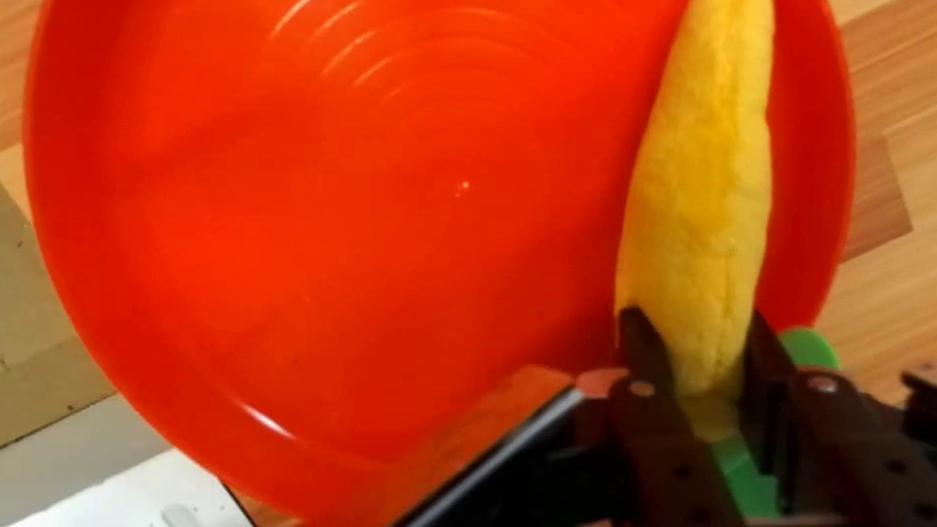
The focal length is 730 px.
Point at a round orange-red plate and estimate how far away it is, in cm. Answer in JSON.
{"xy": [359, 218], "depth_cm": 19.0}
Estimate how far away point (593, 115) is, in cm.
18.6
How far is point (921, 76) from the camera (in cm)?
19.1
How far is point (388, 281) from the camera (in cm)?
19.6
